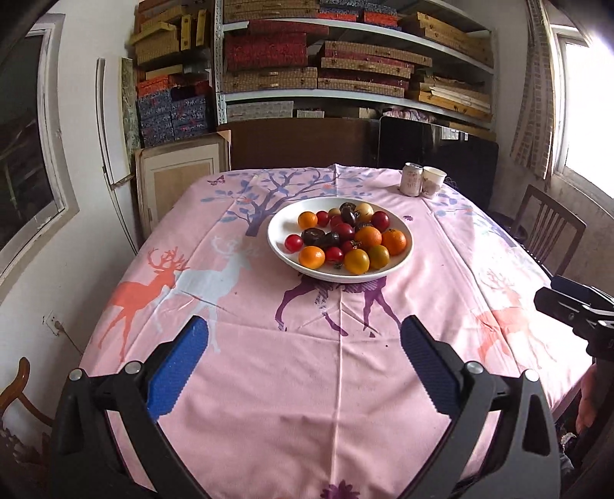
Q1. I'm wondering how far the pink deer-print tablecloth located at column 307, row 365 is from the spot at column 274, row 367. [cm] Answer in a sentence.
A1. Going straight from the spot at column 274, row 367 to the pink deer-print tablecloth located at column 307, row 365 covers 3.6 centimeters.

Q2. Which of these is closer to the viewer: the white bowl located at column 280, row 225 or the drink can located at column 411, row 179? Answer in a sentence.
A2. The nearer to the camera, of the white bowl located at column 280, row 225 and the drink can located at column 411, row 179, is the white bowl.

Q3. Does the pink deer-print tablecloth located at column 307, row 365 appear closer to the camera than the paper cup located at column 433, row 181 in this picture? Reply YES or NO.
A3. YES

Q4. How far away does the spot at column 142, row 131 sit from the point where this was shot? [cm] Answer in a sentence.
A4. The camera is separated from the spot at column 142, row 131 by 117.1 centimeters.

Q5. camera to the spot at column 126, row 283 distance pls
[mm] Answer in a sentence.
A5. The spot at column 126, row 283 is at a depth of 312 millimeters.

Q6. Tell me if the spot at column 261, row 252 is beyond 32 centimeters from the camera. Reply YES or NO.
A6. YES

